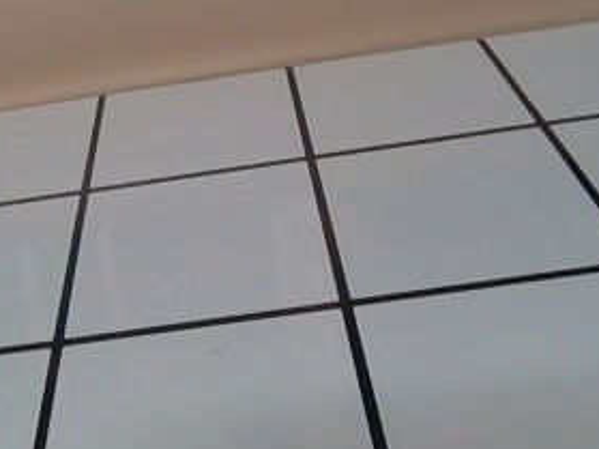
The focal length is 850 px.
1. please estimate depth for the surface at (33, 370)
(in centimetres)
27.5 cm.
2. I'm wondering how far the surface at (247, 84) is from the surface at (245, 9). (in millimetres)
58 mm.
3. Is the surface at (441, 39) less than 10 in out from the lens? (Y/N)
N.
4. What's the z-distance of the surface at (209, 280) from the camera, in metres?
0.307 m.
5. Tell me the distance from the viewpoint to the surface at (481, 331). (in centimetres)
27.2 cm.
